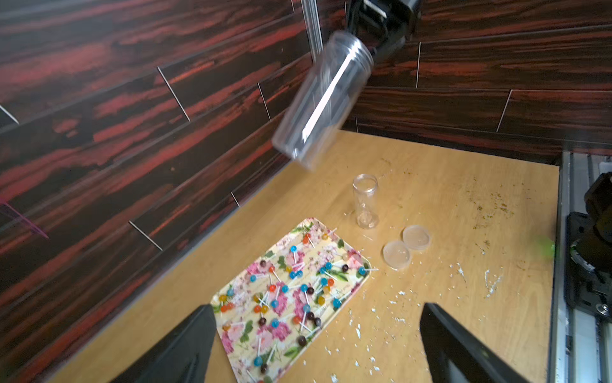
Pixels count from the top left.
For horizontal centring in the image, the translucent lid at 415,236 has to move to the left.
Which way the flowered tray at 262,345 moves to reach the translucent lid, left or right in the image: right.
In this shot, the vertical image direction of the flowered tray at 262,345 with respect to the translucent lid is down.
